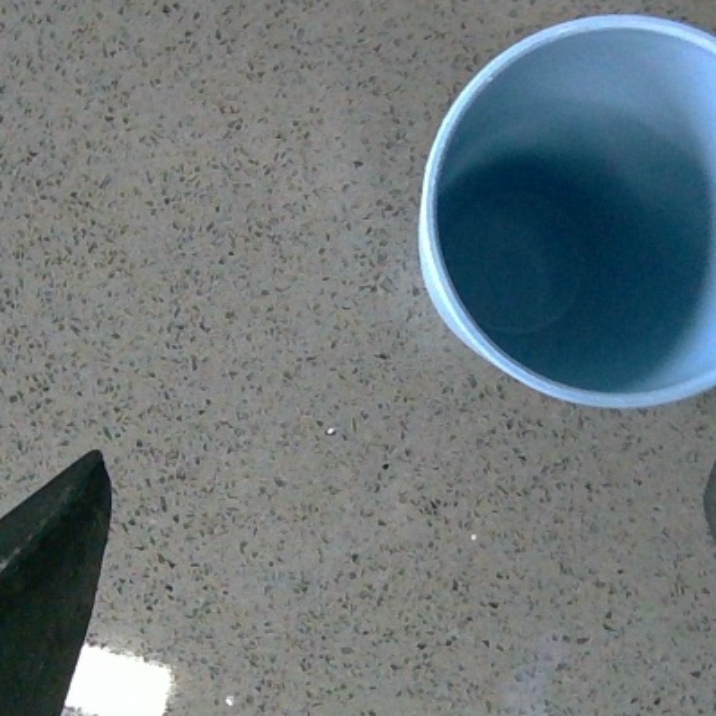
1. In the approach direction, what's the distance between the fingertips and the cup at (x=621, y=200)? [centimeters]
12.3 cm
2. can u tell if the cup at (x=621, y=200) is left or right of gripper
right
